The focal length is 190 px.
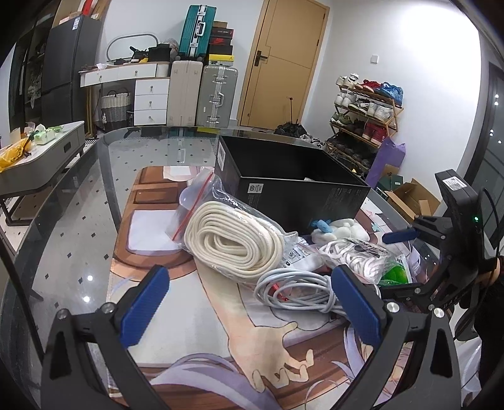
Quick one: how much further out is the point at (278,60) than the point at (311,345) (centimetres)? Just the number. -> 179.2
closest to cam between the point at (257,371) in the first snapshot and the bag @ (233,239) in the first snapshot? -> point at (257,371) in the first snapshot
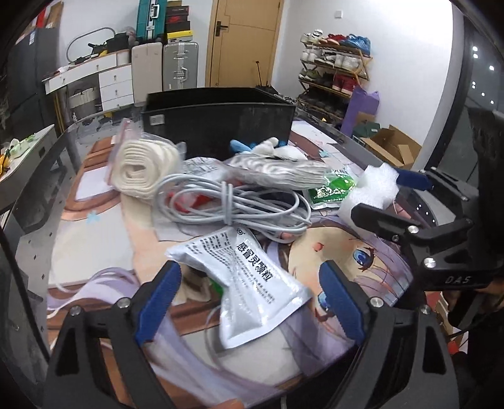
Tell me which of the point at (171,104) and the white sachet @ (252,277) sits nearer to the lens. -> white sachet @ (252,277)
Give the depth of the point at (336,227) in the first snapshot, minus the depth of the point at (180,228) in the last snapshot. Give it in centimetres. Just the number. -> 5.6
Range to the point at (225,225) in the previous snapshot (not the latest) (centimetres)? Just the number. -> 15.5
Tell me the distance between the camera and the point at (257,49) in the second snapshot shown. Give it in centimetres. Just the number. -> 189.7
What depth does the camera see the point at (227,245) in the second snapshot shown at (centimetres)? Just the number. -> 13.6
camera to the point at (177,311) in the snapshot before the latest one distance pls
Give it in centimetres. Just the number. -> 12.7
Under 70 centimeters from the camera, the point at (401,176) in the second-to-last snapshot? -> Nope
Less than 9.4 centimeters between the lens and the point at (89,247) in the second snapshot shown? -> Nope
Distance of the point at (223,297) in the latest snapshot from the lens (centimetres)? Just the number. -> 10.5
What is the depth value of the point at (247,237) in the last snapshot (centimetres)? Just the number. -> 14.6
